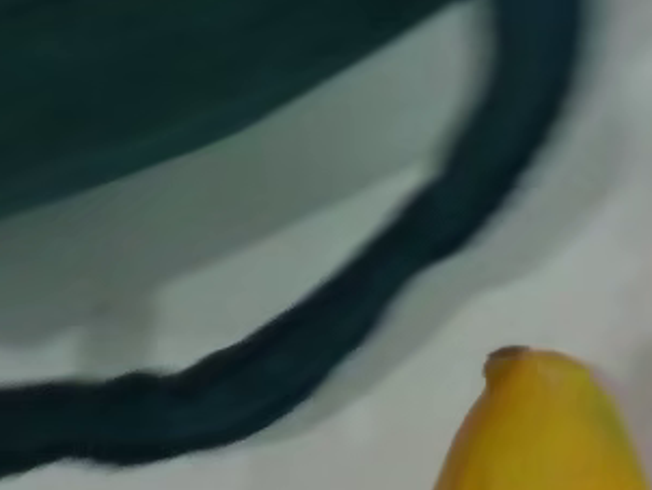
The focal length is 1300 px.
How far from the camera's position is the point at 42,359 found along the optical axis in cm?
28.2

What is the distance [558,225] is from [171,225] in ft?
0.28

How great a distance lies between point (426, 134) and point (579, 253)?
0.04 m

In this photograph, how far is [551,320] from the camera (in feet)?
0.93

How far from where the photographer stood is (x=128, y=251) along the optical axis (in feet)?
0.95

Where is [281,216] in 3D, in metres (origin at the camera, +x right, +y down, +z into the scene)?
(-0.010, -0.006, 0.294)

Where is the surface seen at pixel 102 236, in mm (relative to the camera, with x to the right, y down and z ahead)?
(-50, -2, 291)

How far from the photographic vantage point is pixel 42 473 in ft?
0.90

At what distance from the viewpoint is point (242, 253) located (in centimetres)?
29.1

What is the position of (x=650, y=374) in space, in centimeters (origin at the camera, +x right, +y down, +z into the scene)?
(6.6, 2.6, 28.1)

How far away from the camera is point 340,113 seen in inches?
11.91

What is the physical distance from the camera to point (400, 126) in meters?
0.30

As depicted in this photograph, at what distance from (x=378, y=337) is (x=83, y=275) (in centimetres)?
6.7

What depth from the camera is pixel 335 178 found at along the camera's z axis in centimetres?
29.8

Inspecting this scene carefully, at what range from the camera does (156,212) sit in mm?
294
